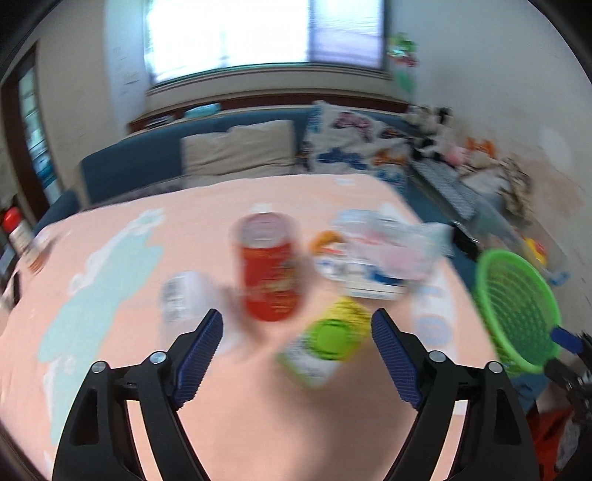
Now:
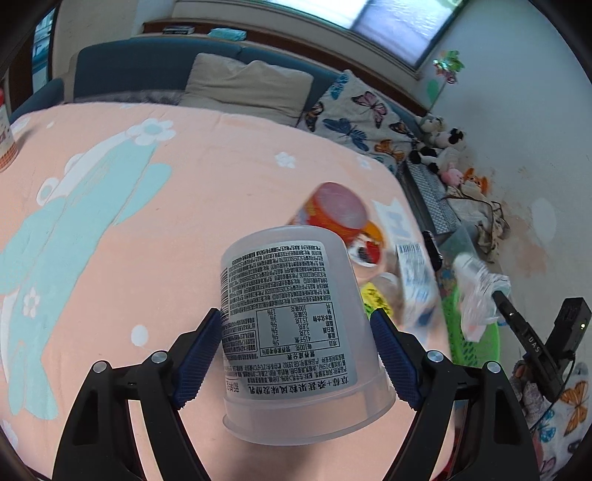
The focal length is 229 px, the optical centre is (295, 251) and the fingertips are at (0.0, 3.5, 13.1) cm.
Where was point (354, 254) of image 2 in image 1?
[329, 272]
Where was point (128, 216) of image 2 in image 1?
[135, 291]
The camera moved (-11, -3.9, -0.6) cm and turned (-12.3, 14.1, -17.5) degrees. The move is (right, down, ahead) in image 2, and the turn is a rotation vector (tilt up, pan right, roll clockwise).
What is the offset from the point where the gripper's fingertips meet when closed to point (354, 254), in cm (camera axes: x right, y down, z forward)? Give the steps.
In image 1: (329, 272)
Lens distortion: small
Corrected for the turn = (329, 272) rotated by (12.3, -14.1, 17.5) degrees = (273, 224)
Parallax in x = 273 - 354 = -81 px
Pixels from centre = 273 - 295 = -22 px
Depth = (focal length * move right - pixels from centre * move ahead) / parallax = (229 * (-11) - (-22) * (-0.6)) / (-81) = (-2519 - 13.2) / (-81) = -2532.2 / (-81) = 31.3 cm
Right of the camera: about 8.3 cm
Down from the camera: about 0.3 cm
From the fingertips = (right, down, depth) - fingertips = (8.3, 0.3, 31.3) - (0.0, 3.5, 13.1) = (8.3, -3.2, 18.2) cm
Would closing now pinch that exact spot? no
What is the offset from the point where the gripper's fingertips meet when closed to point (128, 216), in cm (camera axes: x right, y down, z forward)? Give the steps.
In image 1: (135, 291)
Lens distortion: too large to triangulate
Depth by eye: about 22.8 cm
Right of the camera: about -20.8 cm
Down from the camera: about -4.4 cm
From the fingertips = (right, down, depth) - fingertips = (-20.8, -4.4, 22.8) - (0.0, 3.5, 13.1) = (-20.8, -7.9, 9.7) cm
Would closing now pinch that exact spot? no
